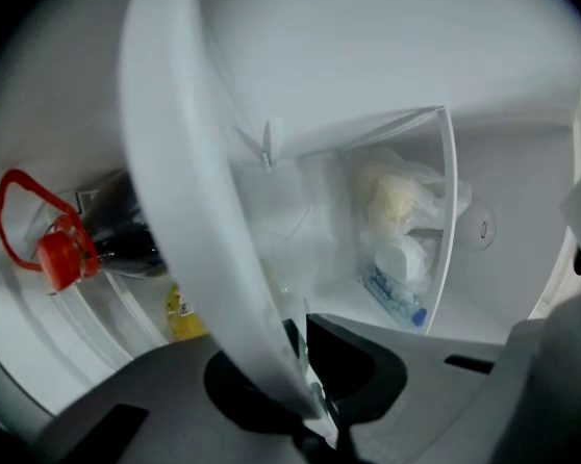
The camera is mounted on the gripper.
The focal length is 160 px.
Is distance camera to the spot at [386, 162] smaller than 43 centimeters? (yes/no)
yes
What is the true 3D distance from the spot at [386, 162] to the spot at [402, 287]?
Just about 27 centimeters.
what depth is the spot at [402, 287] at
The camera is 27 centimeters from the spot at [402, 287].
Measured from the camera, is the spot at [255, 113] farther than the spot at [395, 291]? (yes/no)
no
I need to know: is the spot at [355, 131] nearer the camera than the spot at [323, 196] is? (yes/no)
yes
how far is it the spot at [323, 196] to the spot at [255, 113]
Around 29 centimeters, point to point.
Could you estimate how far the spot at [407, 206] is from the camera?
It's about 24 centimeters away.
